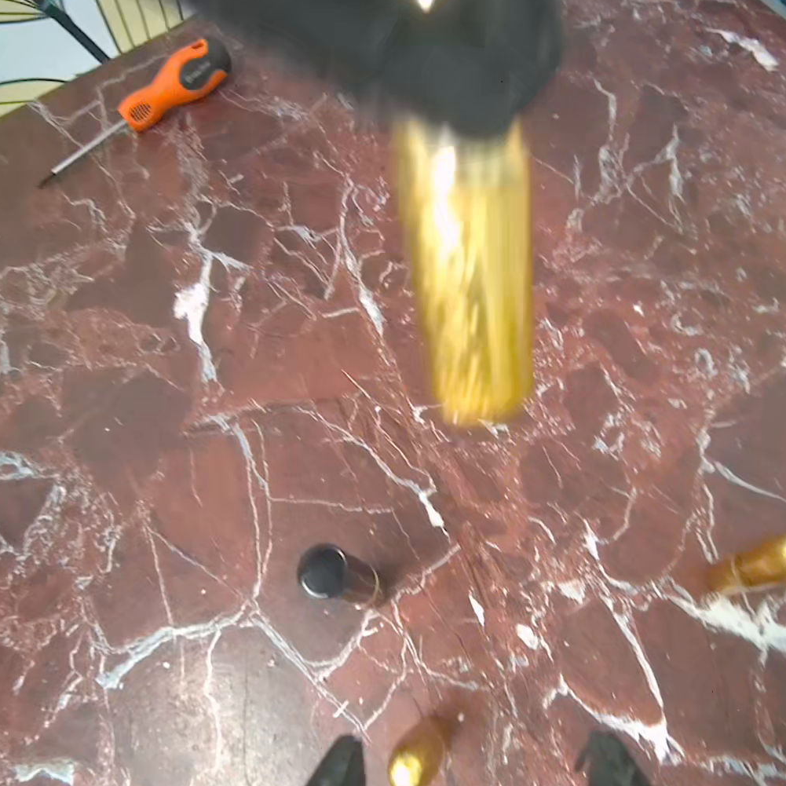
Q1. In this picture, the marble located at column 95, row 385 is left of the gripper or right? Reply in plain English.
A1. From the hand's current position, the marble located at column 95, row 385 is to the left.

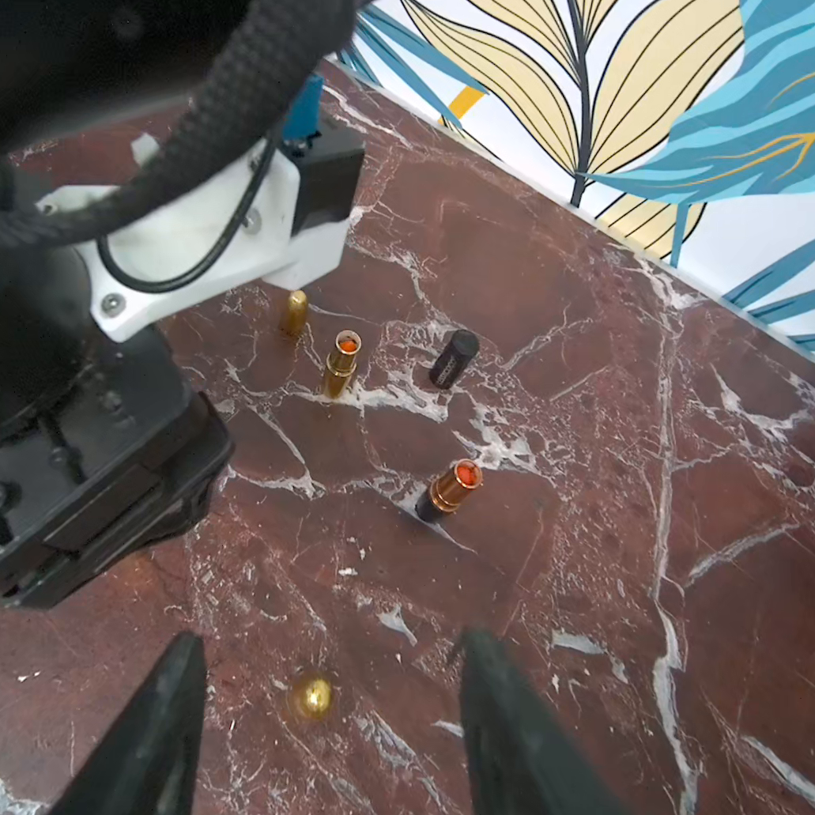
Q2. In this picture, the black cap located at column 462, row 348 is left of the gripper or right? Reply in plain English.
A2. From the hand's current position, the black cap located at column 462, row 348 is to the right.

